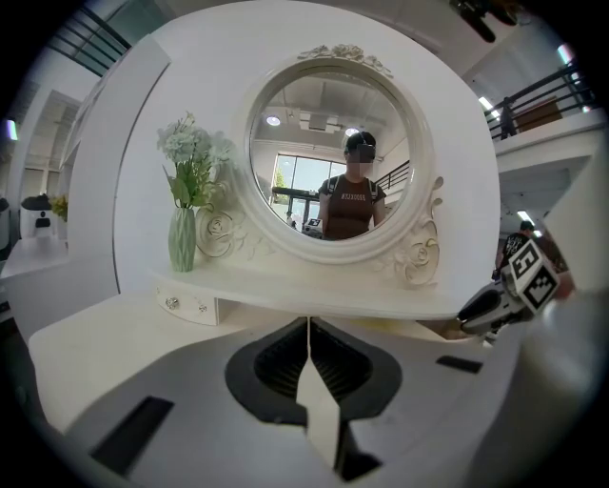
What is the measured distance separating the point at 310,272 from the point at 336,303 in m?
0.112

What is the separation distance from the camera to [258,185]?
1.049 feet

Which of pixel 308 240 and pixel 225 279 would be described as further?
pixel 308 240

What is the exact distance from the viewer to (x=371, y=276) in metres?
0.330

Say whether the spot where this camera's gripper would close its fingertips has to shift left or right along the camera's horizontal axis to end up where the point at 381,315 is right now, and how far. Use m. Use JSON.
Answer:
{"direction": "right", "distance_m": 0.120}

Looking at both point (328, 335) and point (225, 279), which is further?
point (225, 279)

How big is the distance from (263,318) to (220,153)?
322 millimetres

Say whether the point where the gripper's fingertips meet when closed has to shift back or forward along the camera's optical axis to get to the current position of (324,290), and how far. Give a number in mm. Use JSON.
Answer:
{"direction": "forward", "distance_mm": 177}

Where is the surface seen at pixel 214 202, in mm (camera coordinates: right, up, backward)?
(-218, 101, -301)

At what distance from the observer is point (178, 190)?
0.628 ft

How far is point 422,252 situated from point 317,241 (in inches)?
10.43

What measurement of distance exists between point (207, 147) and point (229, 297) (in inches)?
9.50

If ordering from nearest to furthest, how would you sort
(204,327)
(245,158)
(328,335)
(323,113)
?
(328,335), (204,327), (245,158), (323,113)

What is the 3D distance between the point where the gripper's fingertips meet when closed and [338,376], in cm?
5.1

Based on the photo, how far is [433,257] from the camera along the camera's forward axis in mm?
315

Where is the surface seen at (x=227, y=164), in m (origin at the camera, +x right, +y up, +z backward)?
(-0.184, 0.189, -0.288)

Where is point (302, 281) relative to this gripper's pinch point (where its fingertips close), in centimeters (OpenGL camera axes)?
(-1.7, -3.0, -20.9)

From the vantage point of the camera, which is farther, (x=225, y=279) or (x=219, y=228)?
(x=219, y=228)

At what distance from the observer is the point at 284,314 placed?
319 mm

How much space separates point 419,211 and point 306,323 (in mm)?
369

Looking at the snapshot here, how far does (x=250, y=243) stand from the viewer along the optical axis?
32.2cm

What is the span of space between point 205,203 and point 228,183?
0.091 metres

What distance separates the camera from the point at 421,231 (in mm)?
310

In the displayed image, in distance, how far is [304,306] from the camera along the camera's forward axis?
0.715 ft

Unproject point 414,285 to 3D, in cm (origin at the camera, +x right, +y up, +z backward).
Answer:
(29.2, -10.9, -32.6)

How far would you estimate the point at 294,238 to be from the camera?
30.6 cm

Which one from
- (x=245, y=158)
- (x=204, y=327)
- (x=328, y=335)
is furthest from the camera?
(x=245, y=158)
